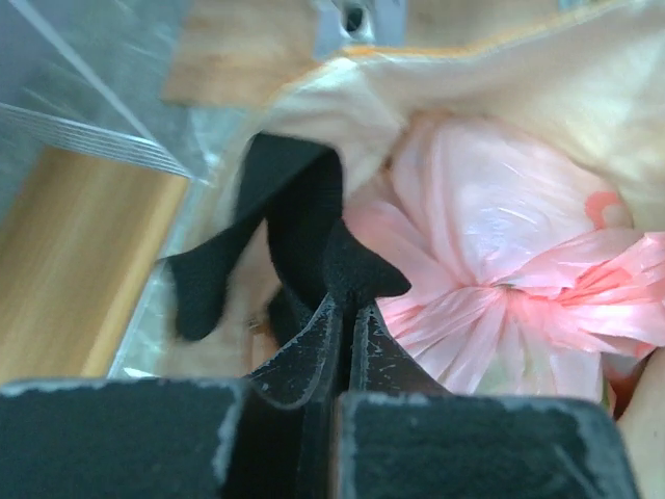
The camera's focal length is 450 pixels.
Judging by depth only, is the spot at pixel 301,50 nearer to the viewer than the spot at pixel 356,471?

No.

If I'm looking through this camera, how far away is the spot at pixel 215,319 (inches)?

7.3

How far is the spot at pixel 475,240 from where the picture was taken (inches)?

8.2

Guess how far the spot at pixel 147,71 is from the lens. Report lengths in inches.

22.2

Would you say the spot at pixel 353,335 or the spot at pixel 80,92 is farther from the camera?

spot at pixel 80,92

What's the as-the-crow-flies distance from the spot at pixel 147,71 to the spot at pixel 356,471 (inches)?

24.5

